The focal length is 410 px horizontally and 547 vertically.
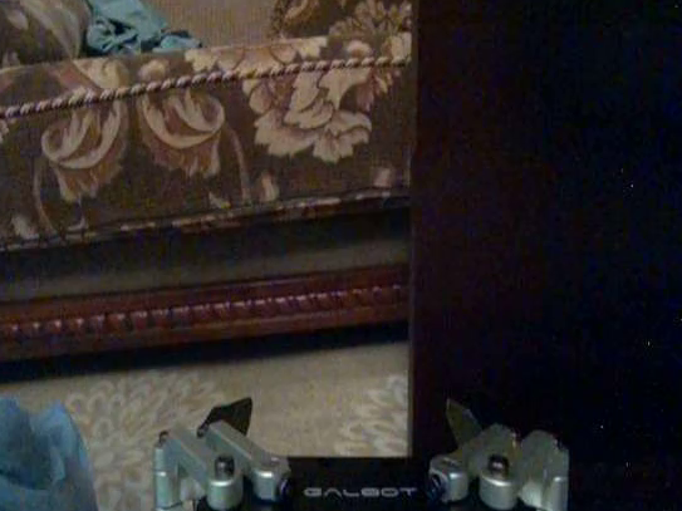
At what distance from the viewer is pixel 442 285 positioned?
16.75 inches

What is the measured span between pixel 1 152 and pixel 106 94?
0.573 feet

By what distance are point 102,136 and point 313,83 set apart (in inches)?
13.23

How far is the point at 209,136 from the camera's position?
2.098ft

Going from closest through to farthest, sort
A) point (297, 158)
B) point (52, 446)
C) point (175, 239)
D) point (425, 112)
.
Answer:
point (52, 446), point (425, 112), point (297, 158), point (175, 239)

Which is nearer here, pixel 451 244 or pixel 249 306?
pixel 451 244

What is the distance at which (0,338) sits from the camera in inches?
29.26

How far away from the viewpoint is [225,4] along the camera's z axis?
4.898 ft

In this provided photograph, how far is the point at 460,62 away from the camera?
38.9 centimetres

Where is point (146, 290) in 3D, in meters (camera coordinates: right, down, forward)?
(-0.377, 0.051, 0.771)

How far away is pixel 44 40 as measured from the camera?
2.797 feet

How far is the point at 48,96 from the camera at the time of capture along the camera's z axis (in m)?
0.621

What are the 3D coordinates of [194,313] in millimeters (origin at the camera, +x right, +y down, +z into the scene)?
(-285, 84, 774)

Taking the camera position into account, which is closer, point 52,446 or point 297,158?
point 52,446

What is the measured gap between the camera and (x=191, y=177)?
0.642 metres

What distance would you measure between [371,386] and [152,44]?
1.025 metres

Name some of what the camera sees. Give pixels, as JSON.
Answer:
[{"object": "dark wooden cabinet", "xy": [562, 219]}]

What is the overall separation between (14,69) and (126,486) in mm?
534
